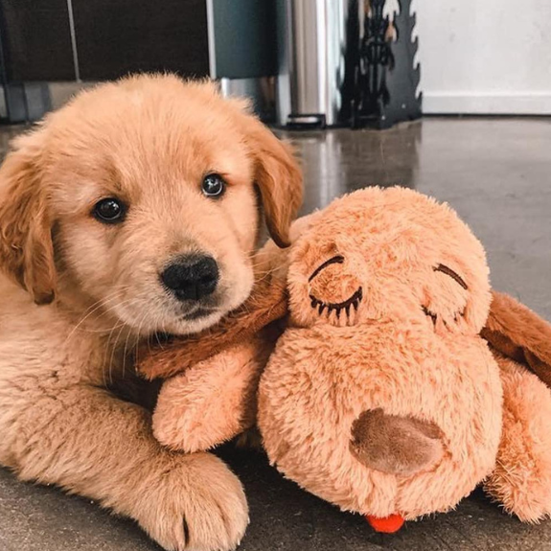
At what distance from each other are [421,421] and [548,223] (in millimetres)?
1776

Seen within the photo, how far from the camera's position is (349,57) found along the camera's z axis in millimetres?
5240

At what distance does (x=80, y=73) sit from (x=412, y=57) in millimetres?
2529

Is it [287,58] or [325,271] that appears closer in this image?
[325,271]

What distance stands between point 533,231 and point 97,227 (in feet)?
5.31

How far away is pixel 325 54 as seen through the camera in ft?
16.7

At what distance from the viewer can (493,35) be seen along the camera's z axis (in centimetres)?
568

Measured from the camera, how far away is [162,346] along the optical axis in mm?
1039

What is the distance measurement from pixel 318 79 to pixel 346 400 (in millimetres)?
4537

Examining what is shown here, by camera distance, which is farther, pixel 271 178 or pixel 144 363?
pixel 271 178

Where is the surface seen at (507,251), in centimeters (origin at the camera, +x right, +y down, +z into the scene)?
(66, -7, 211)

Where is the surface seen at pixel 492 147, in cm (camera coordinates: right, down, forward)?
(120, -71, 417)

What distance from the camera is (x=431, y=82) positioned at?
604 centimetres

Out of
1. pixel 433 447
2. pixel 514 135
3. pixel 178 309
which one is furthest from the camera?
pixel 514 135

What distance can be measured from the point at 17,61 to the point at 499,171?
14.3 ft

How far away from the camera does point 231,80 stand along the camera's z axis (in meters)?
5.27

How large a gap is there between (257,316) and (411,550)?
35cm

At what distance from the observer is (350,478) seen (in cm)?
85

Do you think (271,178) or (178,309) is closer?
(178,309)

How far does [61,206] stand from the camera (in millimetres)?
1132

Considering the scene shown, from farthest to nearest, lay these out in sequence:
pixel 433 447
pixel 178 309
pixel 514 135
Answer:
pixel 514 135 → pixel 178 309 → pixel 433 447

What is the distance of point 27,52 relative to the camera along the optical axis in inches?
236

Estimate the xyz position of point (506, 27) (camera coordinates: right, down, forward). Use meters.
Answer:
(1.72, -1.84, 5.60)
